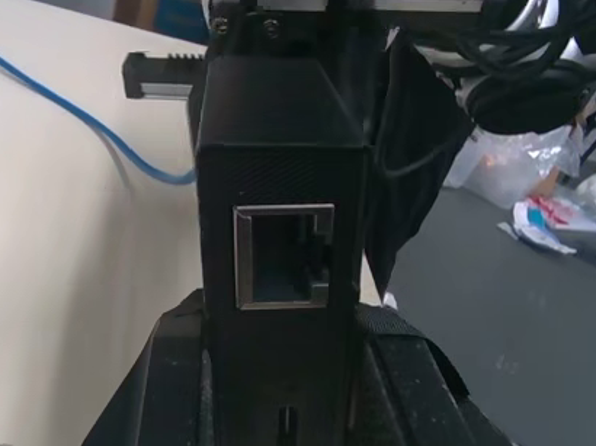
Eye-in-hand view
Quick check: width of the port seen at (284, 247) in cm?
1.3 centimetres
In this picture, how far from the camera is the port seen at (284, 247) in cm?
7.7 centimetres
